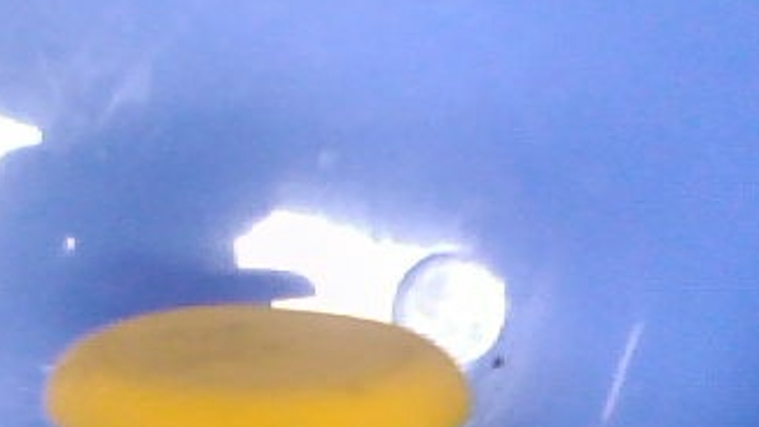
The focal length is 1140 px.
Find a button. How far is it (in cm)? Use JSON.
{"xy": [260, 402], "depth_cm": 10.3}
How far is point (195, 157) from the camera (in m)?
0.158
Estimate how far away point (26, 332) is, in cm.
15.9
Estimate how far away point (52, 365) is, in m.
0.159
